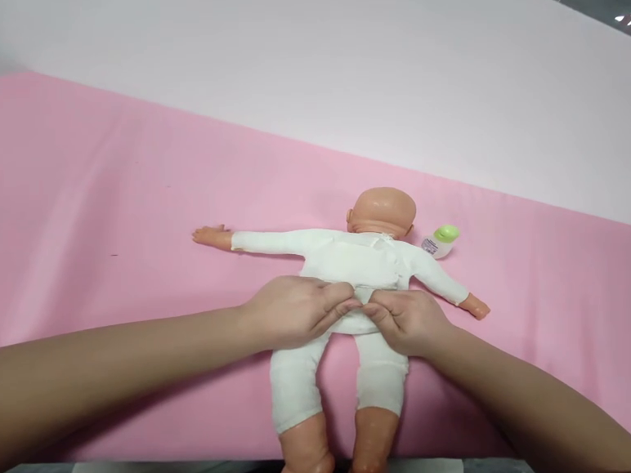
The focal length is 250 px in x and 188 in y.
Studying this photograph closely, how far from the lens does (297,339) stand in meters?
0.270

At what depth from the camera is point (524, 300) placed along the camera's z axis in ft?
1.310

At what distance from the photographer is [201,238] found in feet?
1.474

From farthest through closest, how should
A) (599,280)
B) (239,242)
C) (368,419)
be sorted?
(599,280), (239,242), (368,419)

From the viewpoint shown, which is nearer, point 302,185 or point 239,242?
point 239,242

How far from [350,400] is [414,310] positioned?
15.3cm

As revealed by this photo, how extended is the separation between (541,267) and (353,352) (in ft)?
1.728

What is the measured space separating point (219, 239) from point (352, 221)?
20.3cm

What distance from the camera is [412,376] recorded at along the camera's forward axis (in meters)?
0.299

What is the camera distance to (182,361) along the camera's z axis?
0.260 metres

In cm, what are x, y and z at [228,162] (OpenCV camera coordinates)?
(-18.2, -21.6, 65.1)

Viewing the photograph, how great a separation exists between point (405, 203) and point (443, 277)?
174 millimetres

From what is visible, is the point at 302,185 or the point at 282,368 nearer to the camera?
the point at 282,368

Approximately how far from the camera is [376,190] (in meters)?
0.404

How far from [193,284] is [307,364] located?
0.198m

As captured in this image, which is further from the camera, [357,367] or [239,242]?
[239,242]

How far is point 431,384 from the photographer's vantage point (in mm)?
294

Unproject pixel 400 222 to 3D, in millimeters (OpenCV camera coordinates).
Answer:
(142, -32, 412)

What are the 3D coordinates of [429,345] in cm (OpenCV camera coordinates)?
(12.5, 16.0, 25.8)

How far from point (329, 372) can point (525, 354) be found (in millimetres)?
300

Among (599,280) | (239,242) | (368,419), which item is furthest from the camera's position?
(599,280)

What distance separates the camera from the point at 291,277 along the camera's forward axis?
0.309 metres

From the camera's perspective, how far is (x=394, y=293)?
0.948 ft
